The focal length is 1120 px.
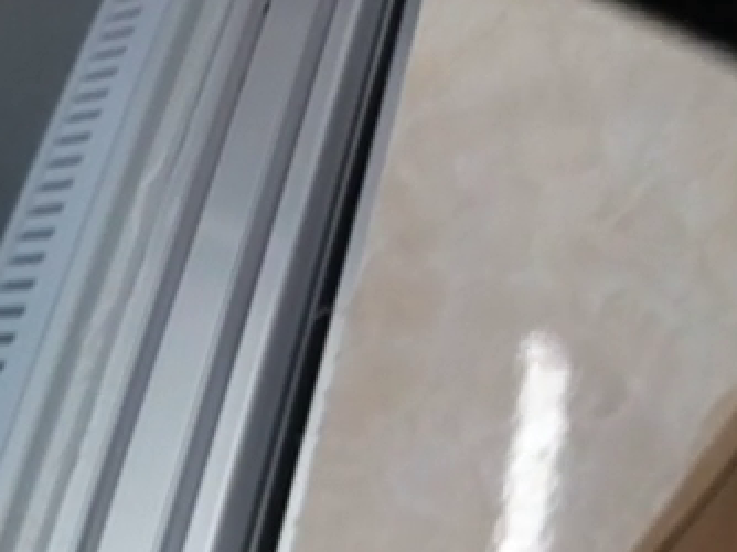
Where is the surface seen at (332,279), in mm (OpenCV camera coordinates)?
(-11, 1, 343)

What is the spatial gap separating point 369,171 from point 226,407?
0.091m

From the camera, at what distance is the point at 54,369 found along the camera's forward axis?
0.359 metres

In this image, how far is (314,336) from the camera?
33.3 cm

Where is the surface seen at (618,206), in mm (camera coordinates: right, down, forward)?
(68, -19, 303)

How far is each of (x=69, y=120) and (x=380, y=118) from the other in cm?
13.5

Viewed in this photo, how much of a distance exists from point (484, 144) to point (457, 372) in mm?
76

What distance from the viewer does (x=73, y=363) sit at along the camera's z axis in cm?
35.8

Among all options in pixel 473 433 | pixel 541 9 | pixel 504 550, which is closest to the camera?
pixel 504 550

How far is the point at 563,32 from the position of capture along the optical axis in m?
0.347

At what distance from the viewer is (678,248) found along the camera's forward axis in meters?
0.288

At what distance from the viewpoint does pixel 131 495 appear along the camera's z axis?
31.9 cm

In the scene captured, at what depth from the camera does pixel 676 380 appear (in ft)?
0.879

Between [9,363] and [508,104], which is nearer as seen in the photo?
[508,104]

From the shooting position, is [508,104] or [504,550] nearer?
[504,550]

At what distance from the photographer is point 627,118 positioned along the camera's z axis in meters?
0.318

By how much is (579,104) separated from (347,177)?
79 millimetres

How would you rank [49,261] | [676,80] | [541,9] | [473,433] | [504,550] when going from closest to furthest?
1. [504,550]
2. [473,433]
3. [676,80]
4. [541,9]
5. [49,261]

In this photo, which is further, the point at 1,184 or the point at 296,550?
the point at 1,184

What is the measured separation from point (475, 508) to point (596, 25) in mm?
159

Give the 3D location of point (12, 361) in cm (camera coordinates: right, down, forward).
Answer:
(-12.1, 2.8, 37.0)

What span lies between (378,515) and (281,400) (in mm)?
55

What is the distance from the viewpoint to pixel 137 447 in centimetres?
32.8
